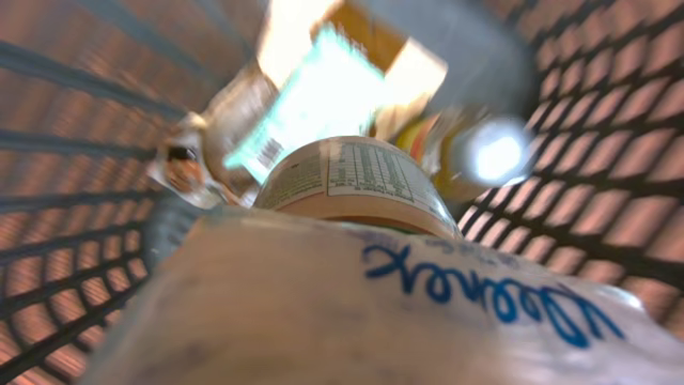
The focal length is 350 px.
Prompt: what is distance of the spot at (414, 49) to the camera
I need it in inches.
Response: about 11.9 inches

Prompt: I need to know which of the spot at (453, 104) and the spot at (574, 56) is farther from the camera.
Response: the spot at (453, 104)

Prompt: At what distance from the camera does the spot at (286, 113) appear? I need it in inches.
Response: about 10.0 inches

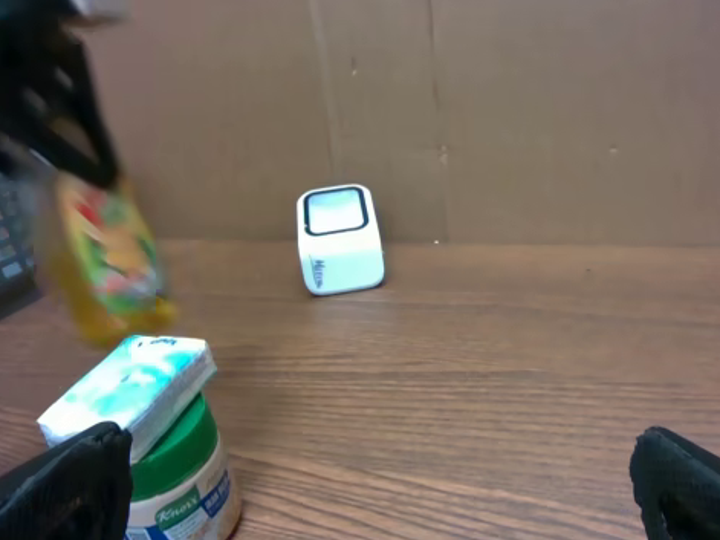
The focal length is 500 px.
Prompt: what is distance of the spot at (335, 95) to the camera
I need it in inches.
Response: about 24.3 inches

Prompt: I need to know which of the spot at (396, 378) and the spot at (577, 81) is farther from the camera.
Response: the spot at (577, 81)

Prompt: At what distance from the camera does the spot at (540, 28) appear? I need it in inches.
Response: about 19.6 inches

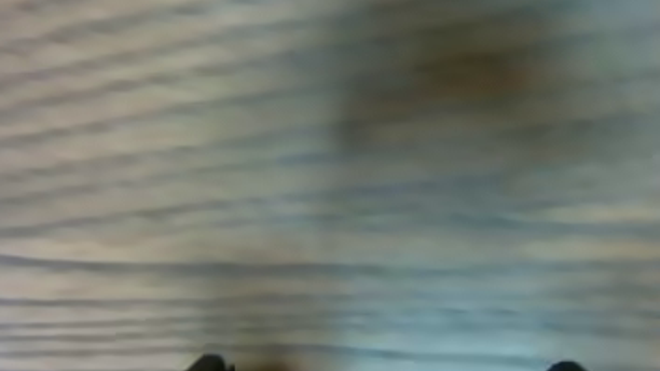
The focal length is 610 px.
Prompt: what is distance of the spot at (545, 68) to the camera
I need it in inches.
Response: about 4.8 inches

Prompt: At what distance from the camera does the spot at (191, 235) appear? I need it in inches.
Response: about 6.0 inches

